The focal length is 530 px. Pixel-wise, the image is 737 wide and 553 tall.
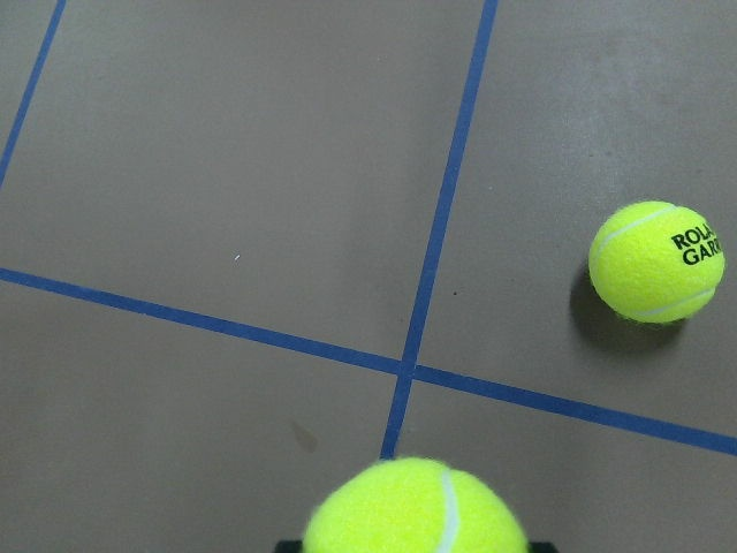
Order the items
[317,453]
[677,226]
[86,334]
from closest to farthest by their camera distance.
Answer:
[677,226], [317,453], [86,334]

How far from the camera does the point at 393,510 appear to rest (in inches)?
5.52

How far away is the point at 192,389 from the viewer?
15.42 inches

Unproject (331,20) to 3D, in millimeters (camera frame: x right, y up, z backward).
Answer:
(-31, 206, -430)

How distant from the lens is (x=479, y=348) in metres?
0.351

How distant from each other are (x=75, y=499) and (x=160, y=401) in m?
0.097

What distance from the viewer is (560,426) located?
330 mm

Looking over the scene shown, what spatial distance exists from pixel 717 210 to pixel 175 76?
424mm

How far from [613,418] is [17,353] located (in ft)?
1.476

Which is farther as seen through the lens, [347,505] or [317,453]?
[317,453]

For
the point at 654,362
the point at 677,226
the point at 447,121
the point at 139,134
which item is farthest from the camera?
the point at 139,134

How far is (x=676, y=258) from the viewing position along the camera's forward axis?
27.4 centimetres

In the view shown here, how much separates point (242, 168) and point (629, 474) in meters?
0.342

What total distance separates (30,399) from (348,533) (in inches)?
15.32

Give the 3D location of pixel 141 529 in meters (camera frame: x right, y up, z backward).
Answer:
(-0.163, -0.182, -0.379)

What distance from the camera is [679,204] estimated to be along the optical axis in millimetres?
341

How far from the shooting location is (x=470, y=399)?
0.346 metres

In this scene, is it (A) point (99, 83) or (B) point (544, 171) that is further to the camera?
(A) point (99, 83)

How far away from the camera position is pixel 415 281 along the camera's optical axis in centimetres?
37.0

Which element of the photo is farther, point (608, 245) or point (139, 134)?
point (139, 134)

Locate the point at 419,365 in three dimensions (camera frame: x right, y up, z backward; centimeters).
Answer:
(3.4, -6.1, -35.7)

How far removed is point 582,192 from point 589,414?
5.67 inches

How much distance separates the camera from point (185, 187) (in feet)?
1.406
